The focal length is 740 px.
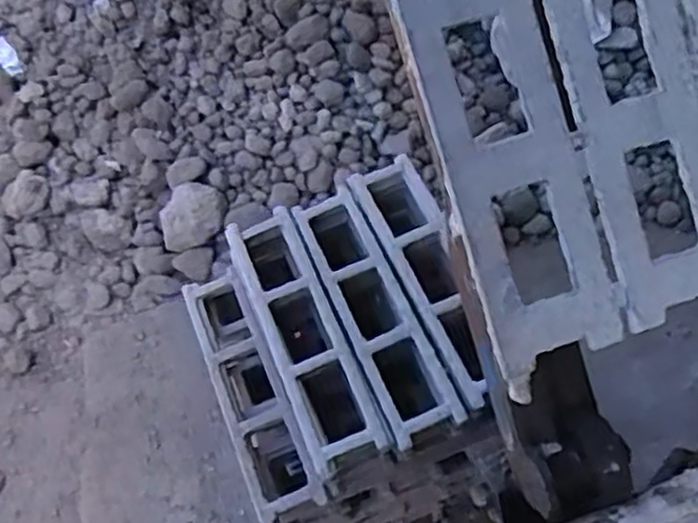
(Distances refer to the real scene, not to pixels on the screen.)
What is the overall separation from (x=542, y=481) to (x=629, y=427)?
3.765 feet

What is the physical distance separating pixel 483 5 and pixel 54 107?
167.5 cm

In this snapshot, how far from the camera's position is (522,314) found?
50.7 centimetres

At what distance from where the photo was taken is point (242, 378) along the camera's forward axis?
107.0cm

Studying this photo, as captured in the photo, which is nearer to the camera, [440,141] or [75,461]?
[440,141]

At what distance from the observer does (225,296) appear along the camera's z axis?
113.0cm

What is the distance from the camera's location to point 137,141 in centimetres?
188.5

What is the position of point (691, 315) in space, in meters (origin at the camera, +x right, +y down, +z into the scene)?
(0.732, 0.116, 1.581)

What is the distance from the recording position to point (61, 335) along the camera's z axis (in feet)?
5.884

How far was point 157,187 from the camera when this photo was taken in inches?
72.25

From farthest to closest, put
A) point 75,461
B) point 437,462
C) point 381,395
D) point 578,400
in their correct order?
point 75,461
point 437,462
point 381,395
point 578,400

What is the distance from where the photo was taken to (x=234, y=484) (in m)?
1.463

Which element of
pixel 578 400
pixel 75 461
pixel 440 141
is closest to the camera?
pixel 440 141

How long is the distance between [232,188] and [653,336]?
101.6 cm

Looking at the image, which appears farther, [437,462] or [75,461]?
[75,461]

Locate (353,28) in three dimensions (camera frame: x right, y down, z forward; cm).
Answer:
(1.2, -56.9, 180.5)

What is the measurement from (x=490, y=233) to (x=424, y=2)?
6.24 inches

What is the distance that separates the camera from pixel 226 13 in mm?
1875

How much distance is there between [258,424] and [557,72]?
2.163ft

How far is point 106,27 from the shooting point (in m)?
1.924

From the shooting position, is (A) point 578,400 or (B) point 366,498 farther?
(B) point 366,498

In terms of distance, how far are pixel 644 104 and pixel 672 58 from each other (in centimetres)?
3.9

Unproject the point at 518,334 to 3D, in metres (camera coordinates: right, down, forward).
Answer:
(0.116, 0.050, 0.506)
